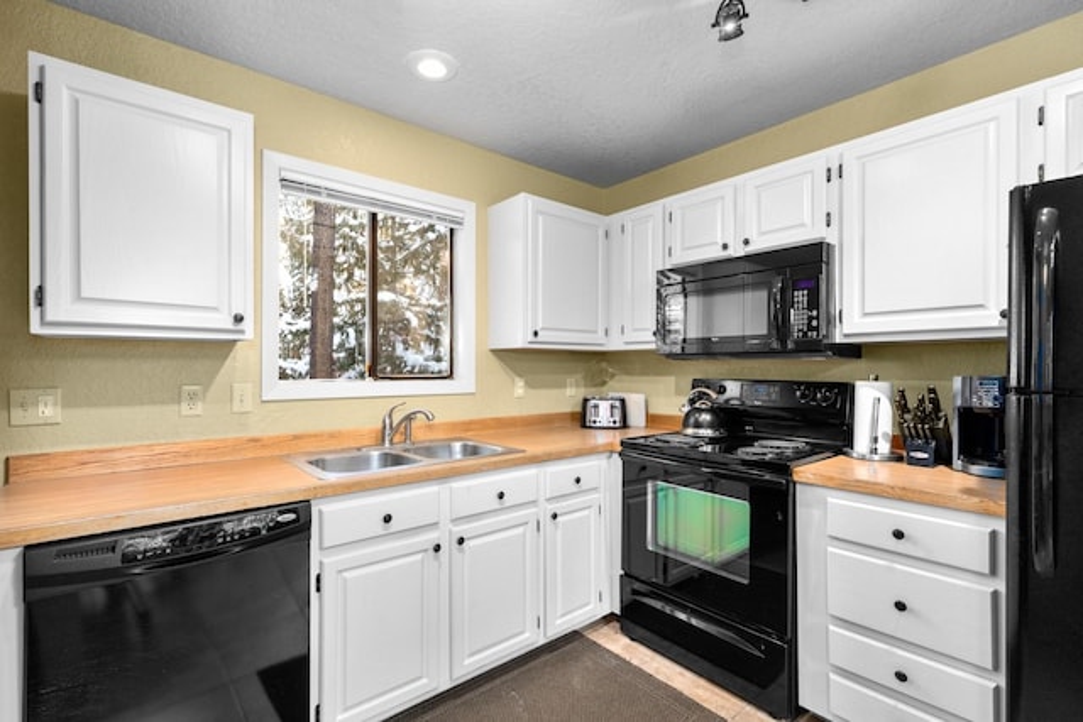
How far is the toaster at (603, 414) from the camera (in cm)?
315.8
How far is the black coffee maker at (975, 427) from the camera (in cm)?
183.1
